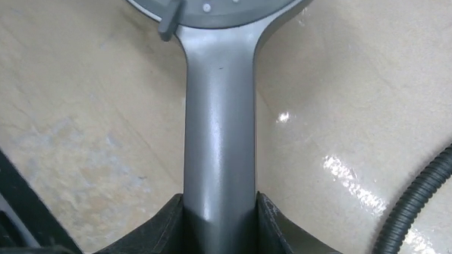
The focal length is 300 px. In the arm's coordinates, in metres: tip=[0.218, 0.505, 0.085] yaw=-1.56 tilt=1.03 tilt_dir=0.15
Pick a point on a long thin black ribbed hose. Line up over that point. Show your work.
Long thin black ribbed hose: at (412, 205)
Spot straight below the gripper: (221, 200)
Gap right in the picture ≈ 0.106 m
Gap up in the picture ≈ -0.002 m
Picture right, in the arm's axes = (cos(yaw), sin(yaw)) = (cos(-1.56), sin(-1.56)) = (0.011, -1.000)
Picture up, in the arm's axes = (-sin(yaw), cos(yaw)) = (1.000, 0.011)
Move = gap right × picture right + gap up × picture up = 0.106 × (0.011, -1.000) + (-0.002) × (1.000, 0.011) = (-0.001, -0.106) m
Goal = tip + move = (0.218, 0.505) + (-0.001, -0.106) = (0.217, 0.399) m
Distance to move = √((-0.001)² + (-0.106)²) = 0.106 m
Lined up before moving (within 0.02 m)? 0.106 ≥ 0.02, so no
